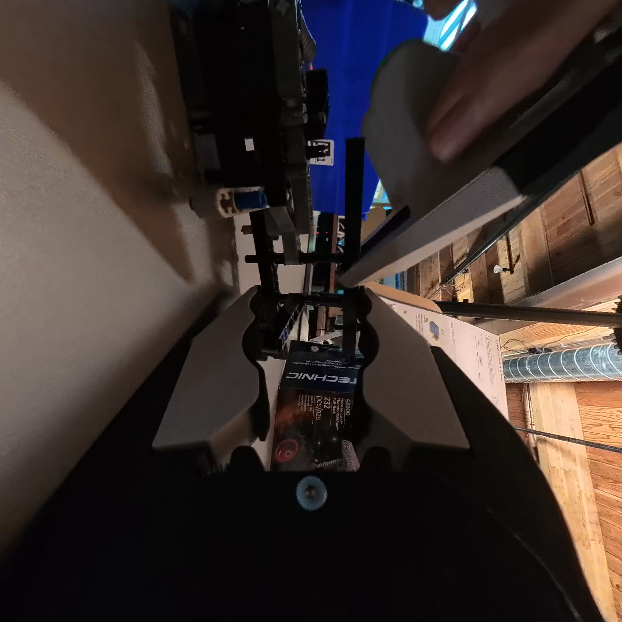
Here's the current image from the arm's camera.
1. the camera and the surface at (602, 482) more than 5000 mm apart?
no
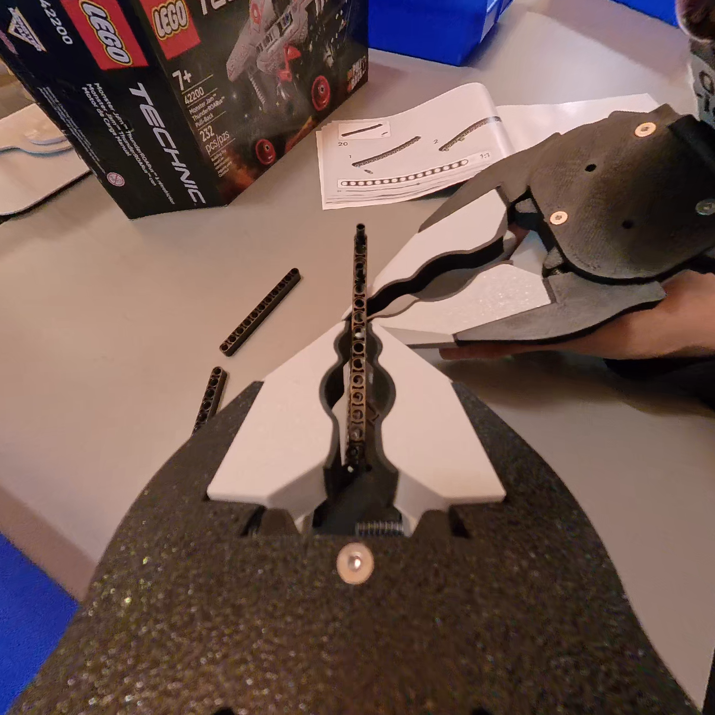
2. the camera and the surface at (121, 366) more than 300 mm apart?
no
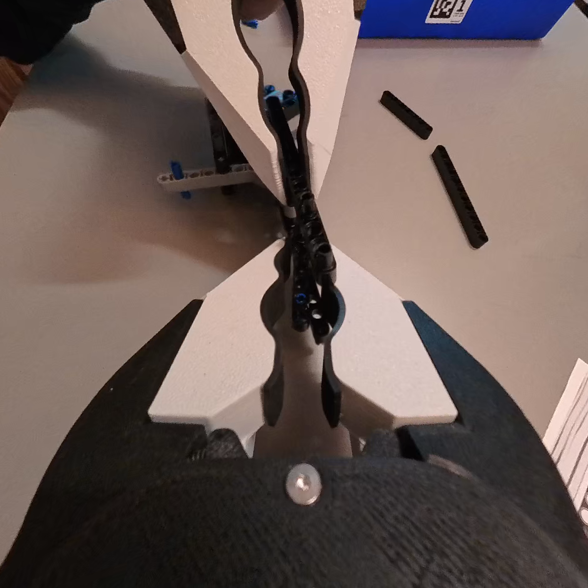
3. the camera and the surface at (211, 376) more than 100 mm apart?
no
